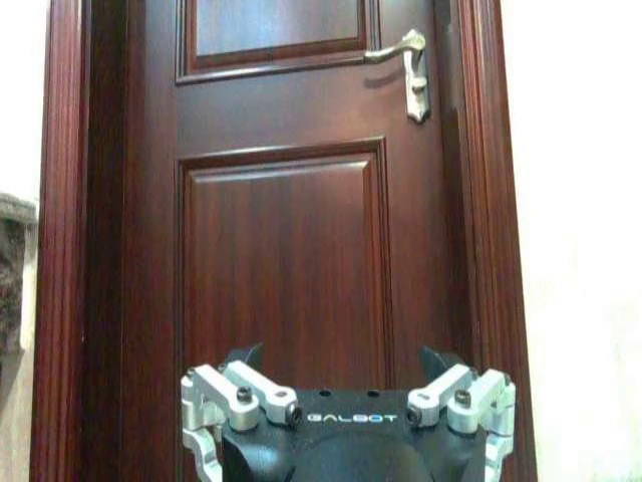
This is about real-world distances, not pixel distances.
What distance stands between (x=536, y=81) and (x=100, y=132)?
821 mm

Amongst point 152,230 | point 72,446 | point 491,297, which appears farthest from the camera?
point 152,230

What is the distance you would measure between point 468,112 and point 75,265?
73.2cm

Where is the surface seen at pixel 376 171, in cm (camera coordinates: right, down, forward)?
(10.5, -11.4, 66.8)

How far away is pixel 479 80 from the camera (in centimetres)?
54.5

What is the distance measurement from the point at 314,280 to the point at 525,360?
0.379 meters

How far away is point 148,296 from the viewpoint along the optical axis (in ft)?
2.267

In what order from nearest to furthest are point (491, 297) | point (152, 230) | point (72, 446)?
point (491, 297) < point (72, 446) < point (152, 230)

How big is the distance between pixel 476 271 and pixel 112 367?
709 millimetres

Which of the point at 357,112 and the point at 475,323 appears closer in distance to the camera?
the point at 475,323

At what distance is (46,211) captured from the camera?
60.1cm

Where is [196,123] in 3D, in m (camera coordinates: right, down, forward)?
(-0.283, -0.202, 0.713)

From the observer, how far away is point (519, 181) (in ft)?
1.765

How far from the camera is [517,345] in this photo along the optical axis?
50.2cm

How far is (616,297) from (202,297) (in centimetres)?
73.9

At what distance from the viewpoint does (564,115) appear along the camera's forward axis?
0.539 m

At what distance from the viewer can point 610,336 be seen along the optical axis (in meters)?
0.505

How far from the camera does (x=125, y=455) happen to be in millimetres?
669

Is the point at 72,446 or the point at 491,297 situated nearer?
the point at 491,297

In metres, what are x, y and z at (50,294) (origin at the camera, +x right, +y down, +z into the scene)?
(-0.498, 0.067, 0.586)

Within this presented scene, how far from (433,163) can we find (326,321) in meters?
0.323

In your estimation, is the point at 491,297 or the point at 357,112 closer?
the point at 491,297

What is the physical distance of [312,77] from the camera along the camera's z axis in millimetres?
697
